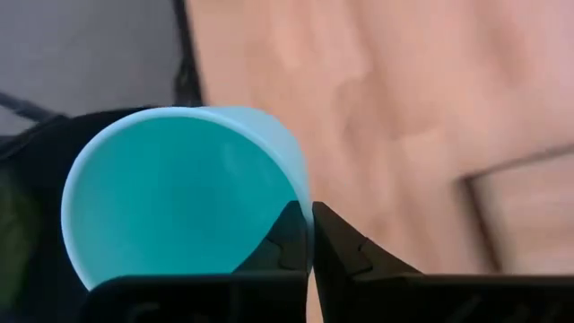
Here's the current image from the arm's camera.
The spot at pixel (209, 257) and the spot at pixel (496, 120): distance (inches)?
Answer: 12.5 inches or so.
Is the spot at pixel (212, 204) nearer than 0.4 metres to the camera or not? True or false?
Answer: True
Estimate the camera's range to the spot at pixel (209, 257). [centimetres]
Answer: About 14.2 centimetres.
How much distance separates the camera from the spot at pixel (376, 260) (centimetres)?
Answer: Somewhere near 6.5 centimetres.
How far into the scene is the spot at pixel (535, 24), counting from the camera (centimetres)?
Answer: I'd estimate 31.3 centimetres.
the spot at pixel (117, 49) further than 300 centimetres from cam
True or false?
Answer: False
